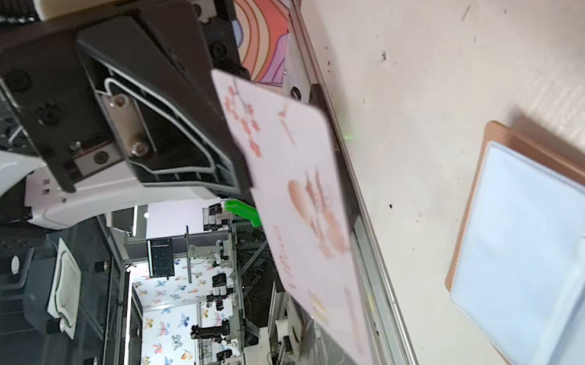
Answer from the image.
distance from camera to point (313, 349) - 667 millimeters
distance from camera to point (325, 175) - 98 millimeters
distance from camera to point (383, 189) - 352 millimeters
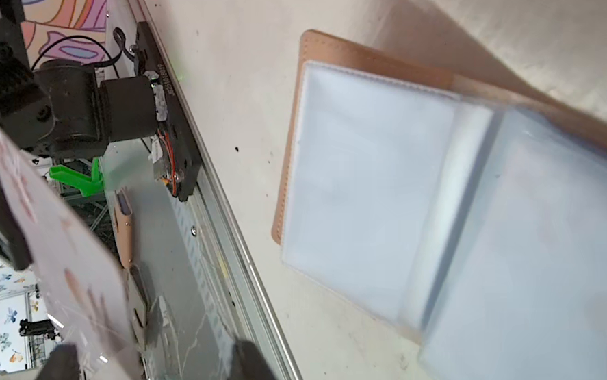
distance from camera to point (569, 203) - 151 millimeters
distance from camera to point (477, 346) - 191 millimeters
distance from camera to point (348, 178) - 198 millimeters
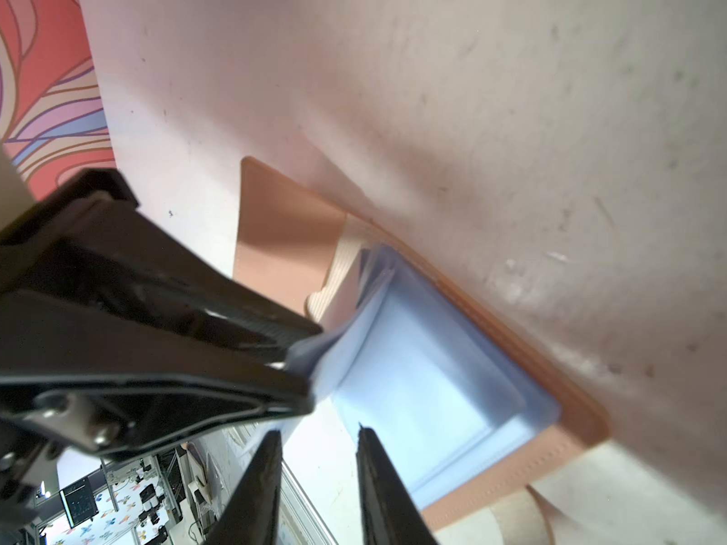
distance from camera to point (87, 437) - 87 millimeters
distance from camera to point (639, 115) - 74 millimeters
distance from camera to point (263, 408) - 87 millimeters
